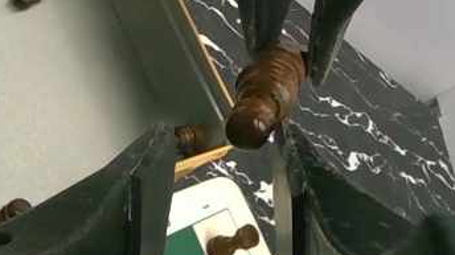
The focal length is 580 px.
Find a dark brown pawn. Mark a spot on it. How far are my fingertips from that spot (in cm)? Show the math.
Where the fingertips would meet: pixel (219, 134), depth ≈ 14.9 cm
Dark brown pawn: pixel (270, 81), depth ≈ 15.3 cm
Forward = object depth − fingertip depth = 15.3 − 14.9 = 0.4 cm
Right of the fingertips ≈ 1.3 cm
Down from the fingertips ≈ -1.4 cm
Distance = √(forward² + right² + down²) = √(0.4² + 1.3² + (-1.4)²) = 2.0 cm
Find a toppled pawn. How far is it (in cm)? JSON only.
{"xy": [222, 246], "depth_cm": 34.1}
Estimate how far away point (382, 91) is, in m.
0.68
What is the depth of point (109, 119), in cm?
33.7
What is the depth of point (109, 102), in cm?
34.4
